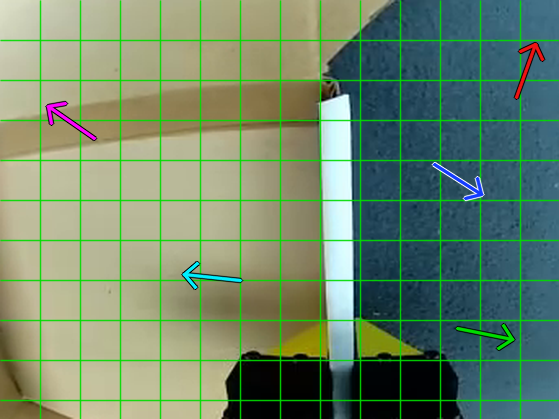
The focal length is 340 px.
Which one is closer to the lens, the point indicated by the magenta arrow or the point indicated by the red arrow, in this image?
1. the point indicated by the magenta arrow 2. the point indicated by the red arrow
2
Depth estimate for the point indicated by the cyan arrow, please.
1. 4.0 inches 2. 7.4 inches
1
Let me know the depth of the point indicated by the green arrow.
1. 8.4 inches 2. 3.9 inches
2
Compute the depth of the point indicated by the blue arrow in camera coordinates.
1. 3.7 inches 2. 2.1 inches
1
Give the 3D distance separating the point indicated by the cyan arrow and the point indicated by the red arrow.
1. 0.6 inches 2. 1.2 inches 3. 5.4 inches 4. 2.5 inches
3
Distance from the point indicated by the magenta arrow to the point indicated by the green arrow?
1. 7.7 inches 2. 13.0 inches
1
